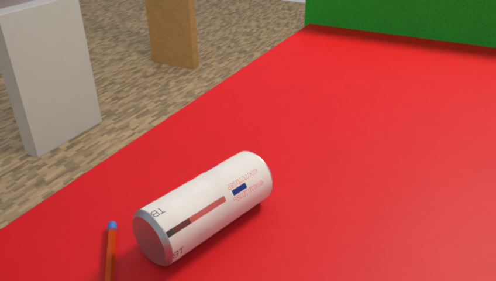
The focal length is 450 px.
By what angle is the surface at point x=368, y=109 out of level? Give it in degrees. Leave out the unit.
0
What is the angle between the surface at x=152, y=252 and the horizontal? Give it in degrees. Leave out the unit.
90
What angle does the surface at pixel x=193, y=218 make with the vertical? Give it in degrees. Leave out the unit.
36
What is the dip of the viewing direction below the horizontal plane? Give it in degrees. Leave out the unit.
30
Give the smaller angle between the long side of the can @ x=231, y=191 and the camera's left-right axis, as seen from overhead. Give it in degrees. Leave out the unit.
47
